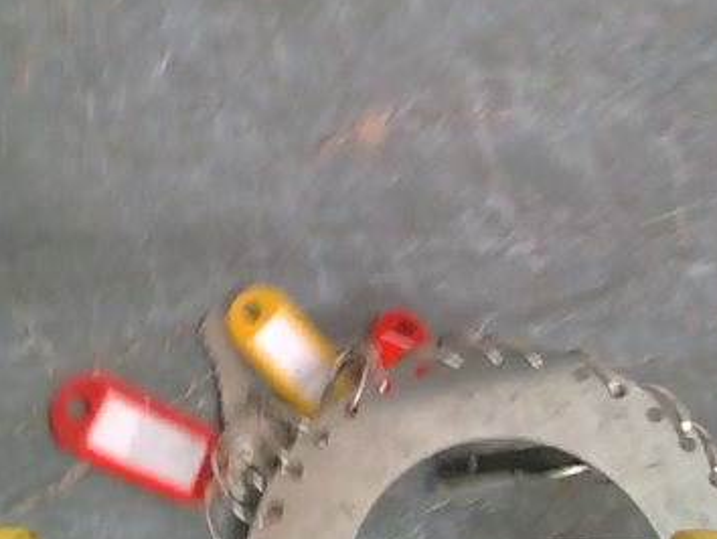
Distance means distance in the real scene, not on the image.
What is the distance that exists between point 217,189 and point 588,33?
0.848ft

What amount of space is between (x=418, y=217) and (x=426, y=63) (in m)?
0.075

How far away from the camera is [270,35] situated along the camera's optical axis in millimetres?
286

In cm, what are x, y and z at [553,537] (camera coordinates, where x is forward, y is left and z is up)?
(28.3, -6.9, -9.5)

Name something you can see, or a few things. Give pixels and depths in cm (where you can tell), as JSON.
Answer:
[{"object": "small red tag", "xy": [397, 335]}, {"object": "yellow tag", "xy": [282, 347], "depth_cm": 23.6}, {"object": "red-tagged key", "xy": [134, 434], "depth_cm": 20.4}]

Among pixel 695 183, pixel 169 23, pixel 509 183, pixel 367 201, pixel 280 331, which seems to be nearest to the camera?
pixel 280 331

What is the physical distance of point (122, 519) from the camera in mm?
198

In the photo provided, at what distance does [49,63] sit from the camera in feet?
0.755

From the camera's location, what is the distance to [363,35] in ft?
1.035

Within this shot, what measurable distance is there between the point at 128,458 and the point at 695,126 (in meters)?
0.381

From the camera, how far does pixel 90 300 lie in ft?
0.700

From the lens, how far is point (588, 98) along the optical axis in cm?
39.8

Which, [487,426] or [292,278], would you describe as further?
[292,278]

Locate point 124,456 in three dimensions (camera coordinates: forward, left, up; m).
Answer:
(0.201, 0.059, -0.048)

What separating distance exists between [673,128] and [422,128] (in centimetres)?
19.4

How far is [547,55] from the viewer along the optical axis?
39.0cm

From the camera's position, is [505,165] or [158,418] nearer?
[158,418]

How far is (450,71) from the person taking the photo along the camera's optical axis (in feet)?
1.117
